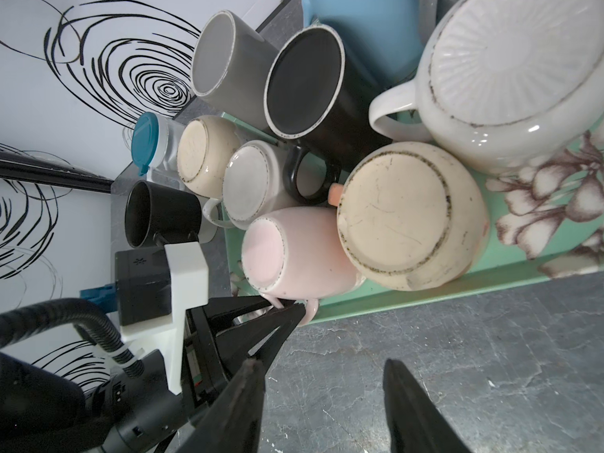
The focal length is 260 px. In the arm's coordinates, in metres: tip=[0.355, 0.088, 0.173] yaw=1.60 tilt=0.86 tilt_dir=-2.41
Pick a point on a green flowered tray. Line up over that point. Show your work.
Green flowered tray: pixel (484, 284)
Spot straight below the gripper: (434, 310)
Gap right in the image: about 0.040 m
Gap up in the image: about 0.023 m
Image right, in the arm's axes = (cos(yaw), sin(yaw)) = (cos(1.60), sin(1.60)) = (-0.029, 1.000)
Image up, in the arm's axes = (-sin(yaw), cos(yaw)) = (-1.000, -0.029)
Move = gap right * image right + gap up * image up = 0.040 * (-0.029, 1.000) + 0.023 * (-1.000, -0.029) = (-0.024, 0.039) m
Goal = tip + move = (0.355, 0.088) + (-0.024, 0.039) = (0.331, 0.127) m
Distance to move = sqrt((-0.024)^2 + 0.039^2) = 0.046 m
Lined up already (within 0.02 m)? 0.046 >= 0.02, so no
